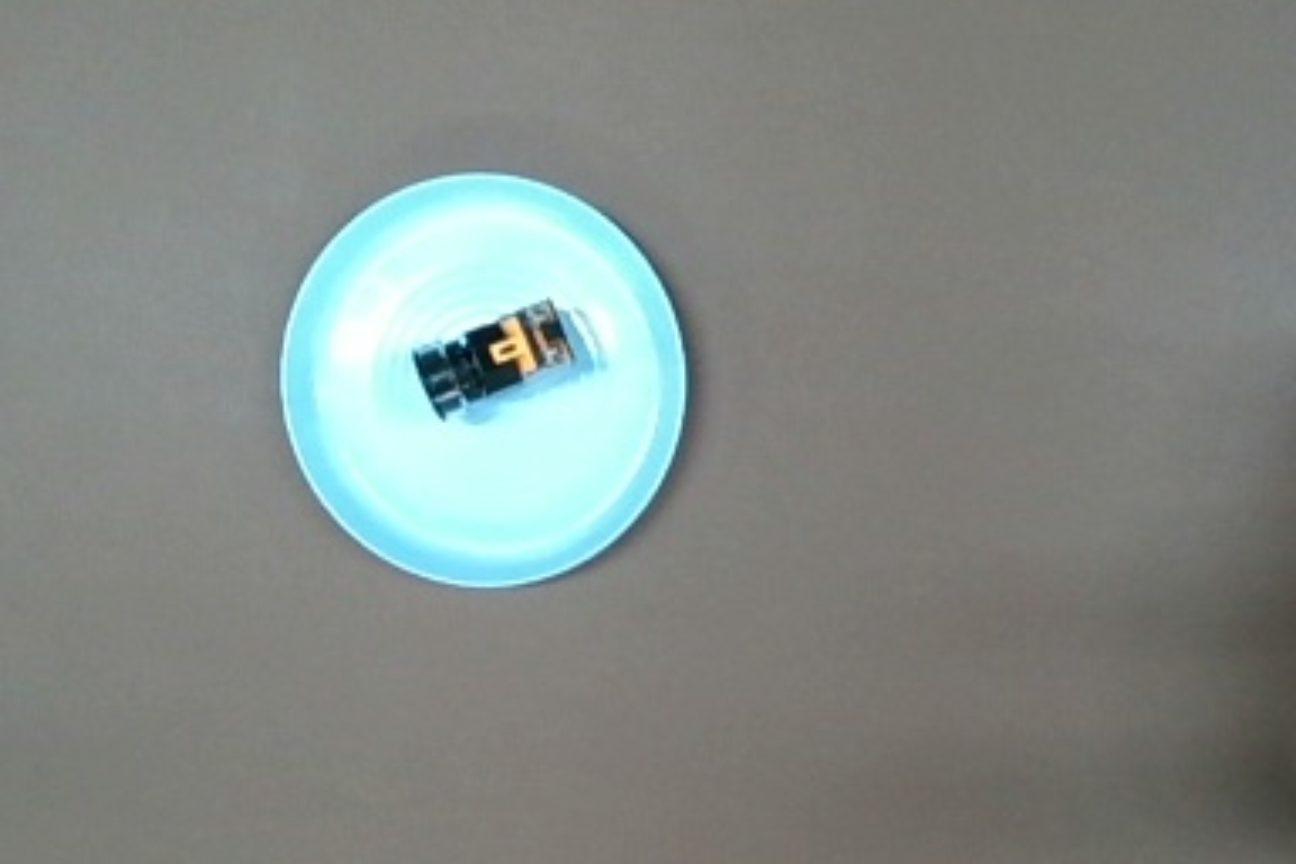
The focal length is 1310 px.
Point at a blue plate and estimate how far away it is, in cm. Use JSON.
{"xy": [511, 491], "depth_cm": 61.2}
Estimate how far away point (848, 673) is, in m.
0.62
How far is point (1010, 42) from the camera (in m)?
0.58
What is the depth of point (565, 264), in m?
0.59
